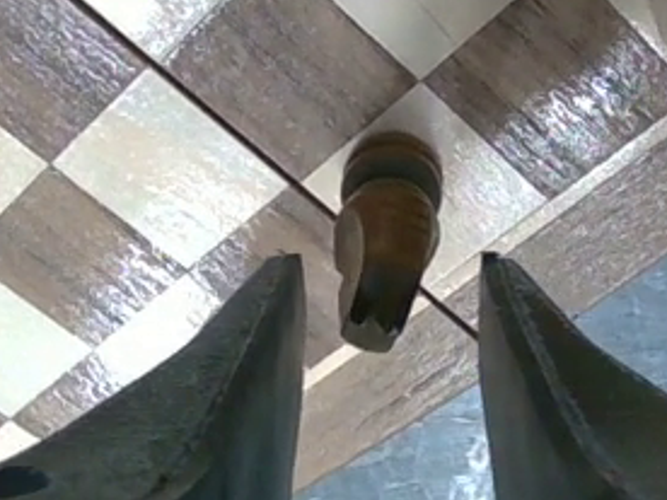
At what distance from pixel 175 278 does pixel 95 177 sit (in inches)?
0.95

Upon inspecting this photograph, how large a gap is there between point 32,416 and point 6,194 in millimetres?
56

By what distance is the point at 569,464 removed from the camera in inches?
3.10

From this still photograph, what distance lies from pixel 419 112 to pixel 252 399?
7.9 cm

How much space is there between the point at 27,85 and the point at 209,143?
0.031 m

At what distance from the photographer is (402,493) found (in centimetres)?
25.9

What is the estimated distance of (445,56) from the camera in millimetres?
159

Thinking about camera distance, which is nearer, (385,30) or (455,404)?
(385,30)

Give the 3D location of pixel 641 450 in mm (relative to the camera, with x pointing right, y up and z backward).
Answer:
(24, -15, -81)

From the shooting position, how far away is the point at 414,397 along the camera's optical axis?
0.203 metres

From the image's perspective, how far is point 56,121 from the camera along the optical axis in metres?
0.175

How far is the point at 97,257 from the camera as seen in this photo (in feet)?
0.631

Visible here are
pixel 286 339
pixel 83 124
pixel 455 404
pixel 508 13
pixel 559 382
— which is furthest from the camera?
pixel 455 404

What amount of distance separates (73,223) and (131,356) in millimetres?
32

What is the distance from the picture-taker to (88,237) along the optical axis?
0.623 feet

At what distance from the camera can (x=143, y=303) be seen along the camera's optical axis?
0.197 metres

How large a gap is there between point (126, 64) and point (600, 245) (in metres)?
0.084

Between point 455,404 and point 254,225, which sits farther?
point 455,404

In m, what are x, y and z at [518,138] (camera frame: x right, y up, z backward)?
(0.030, 0.018, -0.166)

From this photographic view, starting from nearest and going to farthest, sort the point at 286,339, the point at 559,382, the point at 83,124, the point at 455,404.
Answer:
1. the point at 559,382
2. the point at 286,339
3. the point at 83,124
4. the point at 455,404

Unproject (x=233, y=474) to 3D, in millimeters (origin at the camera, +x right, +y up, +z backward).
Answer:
(-7, -17, -82)

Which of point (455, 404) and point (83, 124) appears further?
point (455, 404)

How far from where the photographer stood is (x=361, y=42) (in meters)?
0.159
